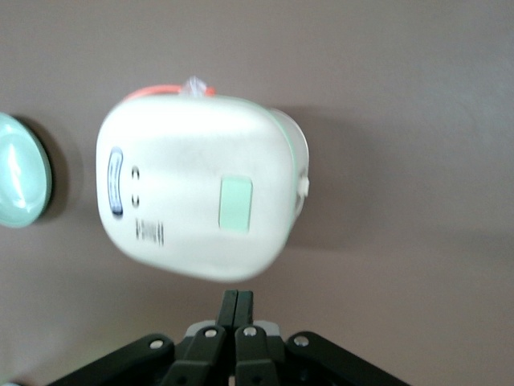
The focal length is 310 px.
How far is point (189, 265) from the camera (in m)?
0.279
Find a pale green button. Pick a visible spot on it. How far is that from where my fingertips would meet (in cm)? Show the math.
Where the fingertips would meet: at (241, 300), depth ≈ 15.5 cm
Pale green button: at (236, 188), depth ≈ 24.7 cm
Forward = object depth − fingertip depth = 24.7 − 15.5 = 9.2 cm
Right of the fingertips ≈ -0.9 cm
Down from the fingertips ≈ -5.7 cm
Total distance = √(forward² + right² + down²) = √(9.2² + (-0.9)² + (-5.7)²) = 10.9 cm
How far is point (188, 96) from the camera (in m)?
0.259
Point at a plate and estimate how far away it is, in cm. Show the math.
Position in the image: (26, 173)
Opposite edges: (25, 127), (25, 225)
Size in pixels = 225 − 127 = 98 px
Physical size ≈ 17.6 cm
Depth = focal length × physical size / size in pixels = 310 × 17.6 / 98 = 55.7 cm
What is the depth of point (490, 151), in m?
0.346
